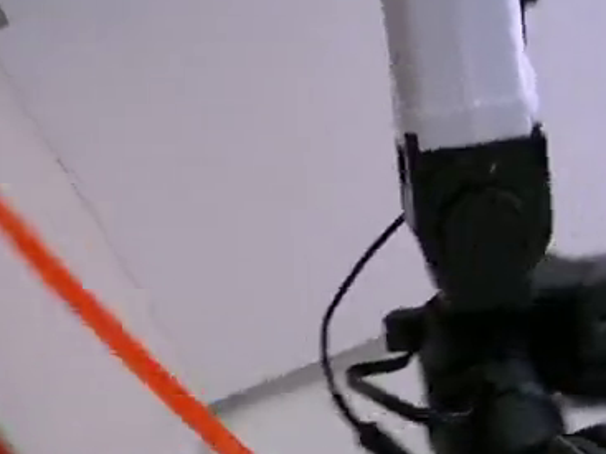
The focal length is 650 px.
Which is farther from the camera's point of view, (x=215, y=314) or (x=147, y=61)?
(x=215, y=314)

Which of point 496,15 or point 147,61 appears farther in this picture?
point 147,61

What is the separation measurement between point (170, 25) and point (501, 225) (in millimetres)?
613

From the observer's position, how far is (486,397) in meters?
0.280

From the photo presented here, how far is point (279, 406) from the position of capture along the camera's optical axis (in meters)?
0.952

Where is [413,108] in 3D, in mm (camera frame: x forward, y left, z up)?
(280, -46, 50)

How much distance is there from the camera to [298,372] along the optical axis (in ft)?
3.202

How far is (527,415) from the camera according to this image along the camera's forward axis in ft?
0.874

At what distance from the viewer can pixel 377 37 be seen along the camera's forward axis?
0.809 m

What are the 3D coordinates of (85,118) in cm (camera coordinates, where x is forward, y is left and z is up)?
(81.8, 28.3, 14.2)

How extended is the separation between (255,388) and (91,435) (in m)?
0.364

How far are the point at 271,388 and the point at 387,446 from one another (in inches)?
25.64

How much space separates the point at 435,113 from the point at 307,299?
26.54 inches

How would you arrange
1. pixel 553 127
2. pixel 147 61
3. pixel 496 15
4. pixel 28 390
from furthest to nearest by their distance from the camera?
1. pixel 553 127
2. pixel 147 61
3. pixel 28 390
4. pixel 496 15

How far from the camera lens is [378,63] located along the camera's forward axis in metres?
0.820

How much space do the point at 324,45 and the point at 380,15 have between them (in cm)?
7.4

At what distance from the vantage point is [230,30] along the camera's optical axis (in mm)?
794

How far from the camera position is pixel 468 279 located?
29.0 cm

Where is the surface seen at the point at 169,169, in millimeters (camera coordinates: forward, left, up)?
(850, 179, 77)

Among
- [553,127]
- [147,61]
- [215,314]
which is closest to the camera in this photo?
[147,61]

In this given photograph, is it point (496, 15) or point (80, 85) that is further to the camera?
point (80, 85)

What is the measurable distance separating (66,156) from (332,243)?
1.239 feet

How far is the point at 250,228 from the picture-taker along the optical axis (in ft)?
2.912
